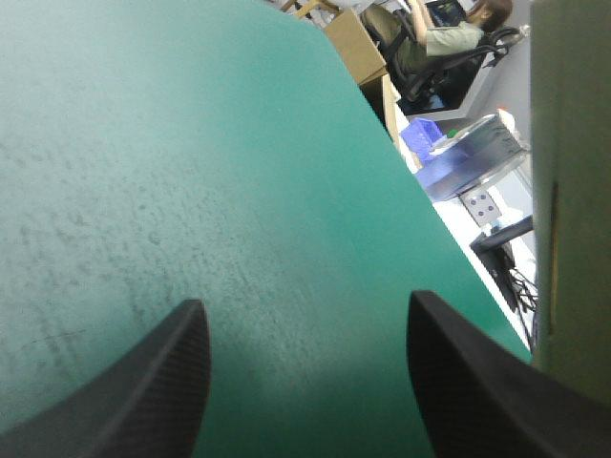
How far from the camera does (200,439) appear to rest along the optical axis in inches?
10.62

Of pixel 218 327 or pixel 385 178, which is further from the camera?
pixel 385 178

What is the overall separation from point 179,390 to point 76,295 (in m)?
0.197

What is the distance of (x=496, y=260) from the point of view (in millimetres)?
1520

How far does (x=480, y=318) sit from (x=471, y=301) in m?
0.027

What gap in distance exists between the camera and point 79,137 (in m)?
0.331

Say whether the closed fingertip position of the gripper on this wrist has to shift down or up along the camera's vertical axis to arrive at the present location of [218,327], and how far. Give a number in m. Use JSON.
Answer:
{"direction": "down", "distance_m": 0.052}

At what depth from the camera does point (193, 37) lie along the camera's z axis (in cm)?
53.0

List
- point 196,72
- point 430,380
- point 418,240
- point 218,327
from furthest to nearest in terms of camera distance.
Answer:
point 418,240
point 196,72
point 218,327
point 430,380

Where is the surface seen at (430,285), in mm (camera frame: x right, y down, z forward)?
(167, 105, 617)

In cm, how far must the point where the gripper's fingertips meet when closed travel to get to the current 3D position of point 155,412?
4.7

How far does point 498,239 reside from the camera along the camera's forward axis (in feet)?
4.840

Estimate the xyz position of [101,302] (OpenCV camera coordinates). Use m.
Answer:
(-0.115, 0.056, 0.273)

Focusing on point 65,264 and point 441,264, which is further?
point 441,264

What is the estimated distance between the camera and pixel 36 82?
0.331m

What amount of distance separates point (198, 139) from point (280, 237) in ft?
0.381

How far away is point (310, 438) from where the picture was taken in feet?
1.076

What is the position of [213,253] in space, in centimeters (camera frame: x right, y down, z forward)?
(-6.7, 3.7, 36.0)

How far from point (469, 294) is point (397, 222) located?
162 mm

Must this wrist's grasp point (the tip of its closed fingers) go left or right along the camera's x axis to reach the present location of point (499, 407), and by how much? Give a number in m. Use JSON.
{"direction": "right", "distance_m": 0.027}

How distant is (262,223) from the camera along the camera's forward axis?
1.399 feet

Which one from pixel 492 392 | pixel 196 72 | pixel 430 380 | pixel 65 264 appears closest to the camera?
pixel 492 392

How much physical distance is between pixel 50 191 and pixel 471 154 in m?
1.183

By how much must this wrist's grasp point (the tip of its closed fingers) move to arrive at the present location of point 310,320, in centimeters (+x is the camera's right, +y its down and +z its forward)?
(0.6, 6.6, 27.9)

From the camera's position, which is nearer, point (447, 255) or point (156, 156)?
point (156, 156)

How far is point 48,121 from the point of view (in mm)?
320

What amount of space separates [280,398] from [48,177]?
209mm
